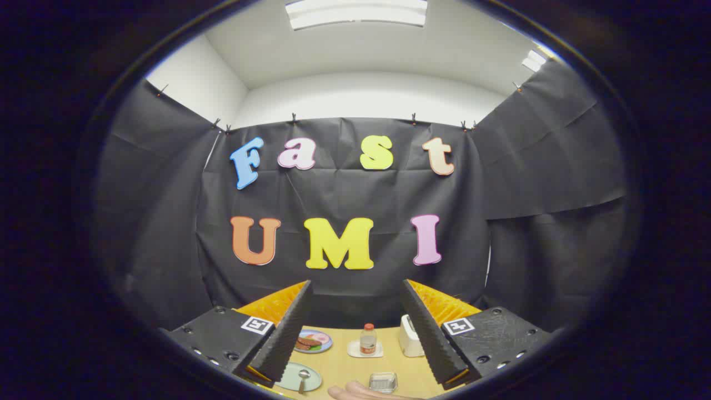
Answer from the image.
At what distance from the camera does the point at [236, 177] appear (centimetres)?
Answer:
97.0 centimetres or so.
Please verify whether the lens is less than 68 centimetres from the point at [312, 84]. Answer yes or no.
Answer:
no
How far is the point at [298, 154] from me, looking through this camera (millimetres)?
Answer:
The point at [298, 154] sits about 1021 millimetres away.
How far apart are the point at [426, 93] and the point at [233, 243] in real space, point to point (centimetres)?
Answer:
Roughly 224.9 centimetres in a straight line.
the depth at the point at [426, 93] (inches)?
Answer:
Looks like 56.9 inches.
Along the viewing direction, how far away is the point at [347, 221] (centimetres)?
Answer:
Looks like 93.4 centimetres.
